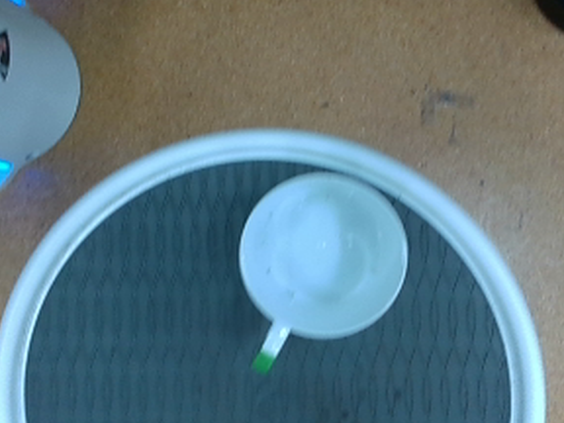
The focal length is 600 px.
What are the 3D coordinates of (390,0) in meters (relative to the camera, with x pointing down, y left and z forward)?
(-0.184, -0.095, 0.526)

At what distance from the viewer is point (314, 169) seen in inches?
13.32

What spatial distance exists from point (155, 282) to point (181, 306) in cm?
2.0

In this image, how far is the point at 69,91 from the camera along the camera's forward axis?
51.4cm

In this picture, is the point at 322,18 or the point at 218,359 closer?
the point at 218,359

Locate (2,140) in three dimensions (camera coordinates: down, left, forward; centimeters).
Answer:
(-5.6, 21.8, 47.3)

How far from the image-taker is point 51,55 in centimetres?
49.1

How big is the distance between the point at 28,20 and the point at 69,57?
0.160 feet

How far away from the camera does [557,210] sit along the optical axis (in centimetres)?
51.0

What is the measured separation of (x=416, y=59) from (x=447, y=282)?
25.4 centimetres

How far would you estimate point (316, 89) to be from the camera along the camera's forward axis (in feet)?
1.718

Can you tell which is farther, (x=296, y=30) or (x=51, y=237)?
(x=296, y=30)

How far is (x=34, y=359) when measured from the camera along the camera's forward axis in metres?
0.343

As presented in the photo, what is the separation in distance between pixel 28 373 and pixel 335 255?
0.186 m

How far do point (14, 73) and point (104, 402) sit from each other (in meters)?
0.248

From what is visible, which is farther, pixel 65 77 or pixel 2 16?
pixel 65 77

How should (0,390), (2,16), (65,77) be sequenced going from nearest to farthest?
(0,390), (2,16), (65,77)

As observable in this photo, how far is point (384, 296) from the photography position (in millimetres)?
269

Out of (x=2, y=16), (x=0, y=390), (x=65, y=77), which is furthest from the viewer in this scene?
(x=65, y=77)

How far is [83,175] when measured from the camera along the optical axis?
1.723 feet

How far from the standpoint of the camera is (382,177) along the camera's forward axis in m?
0.332

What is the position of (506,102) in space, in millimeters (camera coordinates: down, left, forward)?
(-94, -193, 517)

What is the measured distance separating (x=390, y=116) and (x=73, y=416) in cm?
34.0
